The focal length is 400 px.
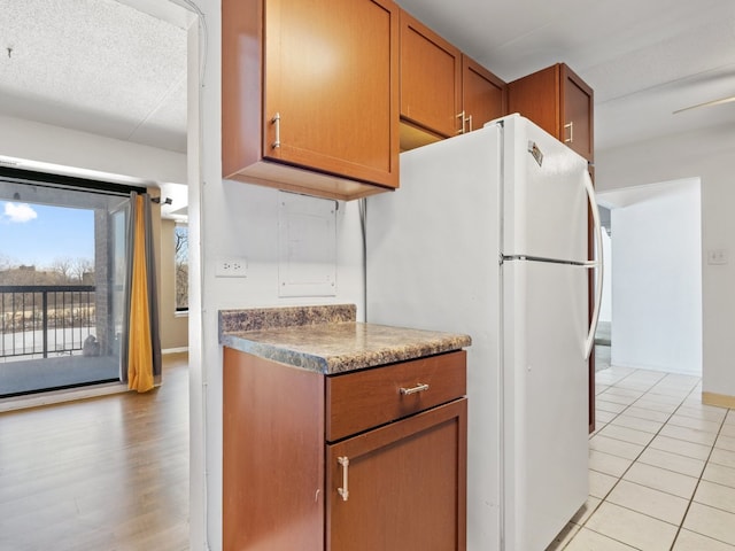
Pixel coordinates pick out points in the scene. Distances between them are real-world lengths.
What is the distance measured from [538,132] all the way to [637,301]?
4.78 m

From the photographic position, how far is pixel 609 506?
1.95 m

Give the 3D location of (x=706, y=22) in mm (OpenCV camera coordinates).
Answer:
(1782, -1329, 2104)

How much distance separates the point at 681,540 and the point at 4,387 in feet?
16.5

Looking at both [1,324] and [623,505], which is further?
[1,324]

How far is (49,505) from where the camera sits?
204 cm

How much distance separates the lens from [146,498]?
6.84 feet

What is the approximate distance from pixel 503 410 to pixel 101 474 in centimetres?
237

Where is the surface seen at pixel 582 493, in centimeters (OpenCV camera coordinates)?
(97, 98, 180)

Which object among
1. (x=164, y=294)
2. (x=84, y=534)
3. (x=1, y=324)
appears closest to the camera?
(x=84, y=534)

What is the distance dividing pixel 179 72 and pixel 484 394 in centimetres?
266

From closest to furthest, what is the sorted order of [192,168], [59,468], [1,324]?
[192,168] < [59,468] < [1,324]

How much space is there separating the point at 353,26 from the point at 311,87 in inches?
13.4

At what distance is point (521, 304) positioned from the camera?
4.48 ft

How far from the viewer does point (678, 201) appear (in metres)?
4.86

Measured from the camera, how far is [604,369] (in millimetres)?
5145

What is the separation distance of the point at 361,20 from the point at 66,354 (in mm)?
4373

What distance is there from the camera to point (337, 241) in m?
1.85

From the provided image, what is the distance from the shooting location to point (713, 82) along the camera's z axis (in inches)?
112

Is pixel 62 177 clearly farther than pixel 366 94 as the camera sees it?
Yes

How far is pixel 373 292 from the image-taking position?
1.86 m

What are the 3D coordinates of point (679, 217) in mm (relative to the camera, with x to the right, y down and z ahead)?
(3769, -701, 4844)

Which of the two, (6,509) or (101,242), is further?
(101,242)
